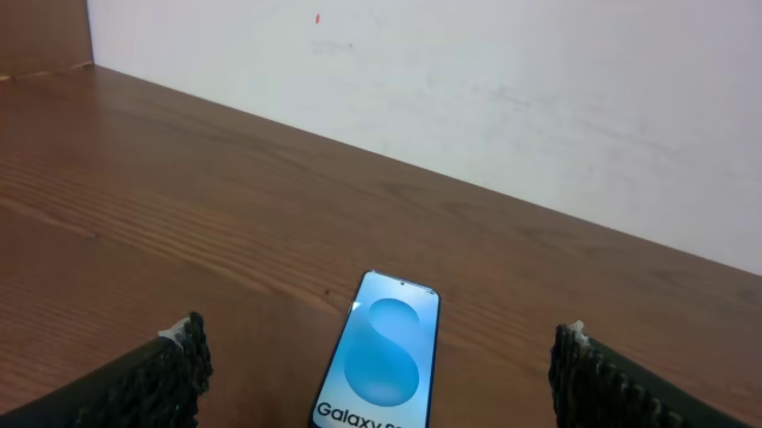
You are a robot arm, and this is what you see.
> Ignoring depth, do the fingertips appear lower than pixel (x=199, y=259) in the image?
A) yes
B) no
A)
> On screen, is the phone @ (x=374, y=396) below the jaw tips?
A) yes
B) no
A)
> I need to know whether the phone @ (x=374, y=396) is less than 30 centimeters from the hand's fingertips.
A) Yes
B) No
A)
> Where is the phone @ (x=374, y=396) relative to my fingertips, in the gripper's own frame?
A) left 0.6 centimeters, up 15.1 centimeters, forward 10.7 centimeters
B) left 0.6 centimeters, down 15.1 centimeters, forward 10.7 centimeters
B)
